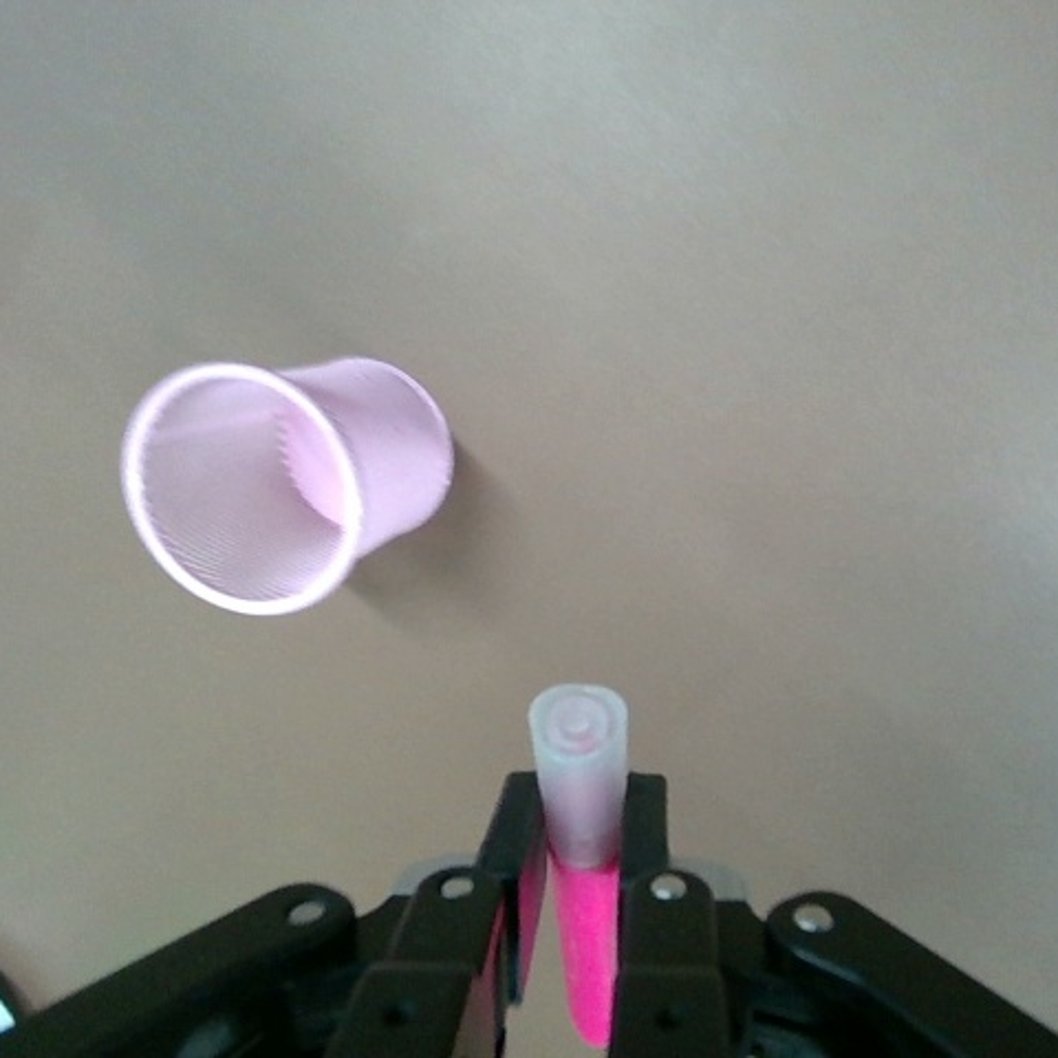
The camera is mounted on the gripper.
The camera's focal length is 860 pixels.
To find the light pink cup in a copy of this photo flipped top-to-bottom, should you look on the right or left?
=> Left
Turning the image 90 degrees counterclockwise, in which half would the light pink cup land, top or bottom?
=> Bottom
